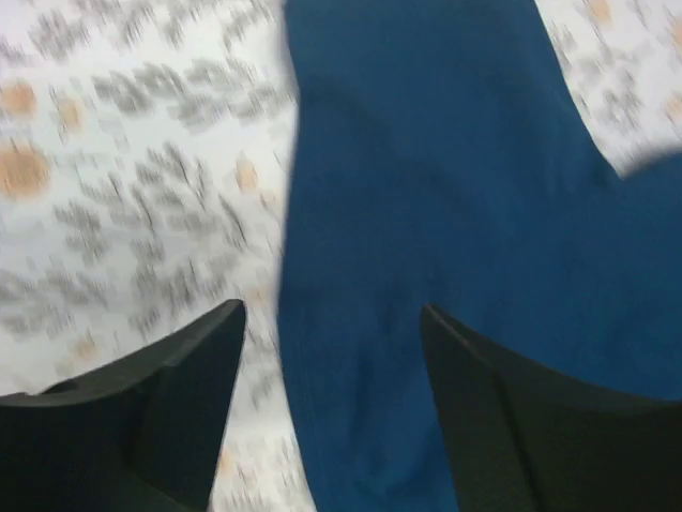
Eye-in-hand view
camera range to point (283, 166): 236mm
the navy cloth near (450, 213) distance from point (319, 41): 122mm
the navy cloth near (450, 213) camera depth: 246mm
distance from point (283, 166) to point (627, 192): 211mm
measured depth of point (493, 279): 249mm
